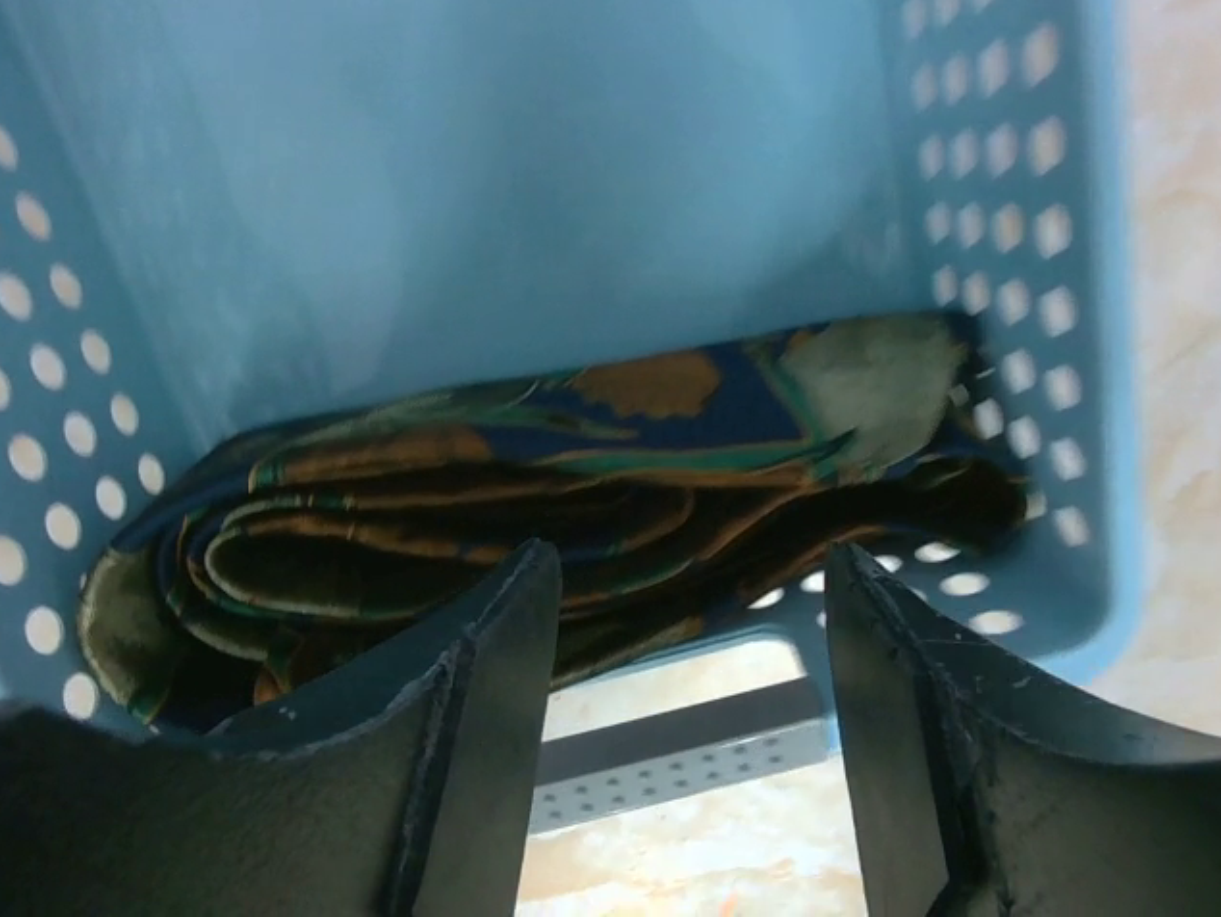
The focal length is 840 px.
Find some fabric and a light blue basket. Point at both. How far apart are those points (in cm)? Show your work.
Fabric: pixel (707, 459), depth: about 18.3 cm
Light blue basket: pixel (241, 209), depth: about 20.0 cm
Difference across the image: about 12.8 cm
Depth difference = 20.0 - 18.3 = 1.7 cm
Distance = sqrt(difference across the image^2 + depth difference^2) = sqrt(12.8^2 + 1.7^2) = 12.9 cm
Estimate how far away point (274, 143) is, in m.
0.196
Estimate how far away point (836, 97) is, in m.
0.205
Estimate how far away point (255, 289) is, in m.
0.206
